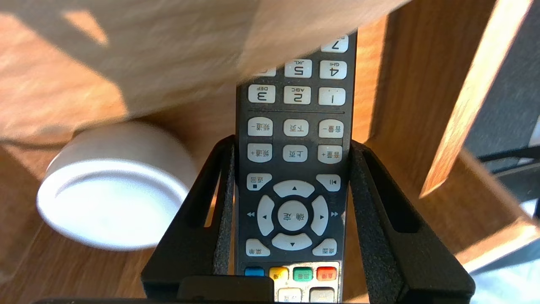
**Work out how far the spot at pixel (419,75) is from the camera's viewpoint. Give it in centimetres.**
about 15.4 cm

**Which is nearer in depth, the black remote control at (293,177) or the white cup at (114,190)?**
the black remote control

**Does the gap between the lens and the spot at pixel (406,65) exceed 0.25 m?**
no

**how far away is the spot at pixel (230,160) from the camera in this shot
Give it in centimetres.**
about 9.7 cm

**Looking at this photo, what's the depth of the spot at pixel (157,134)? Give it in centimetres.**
about 16.1 cm

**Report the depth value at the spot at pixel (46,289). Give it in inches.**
about 6.7 in

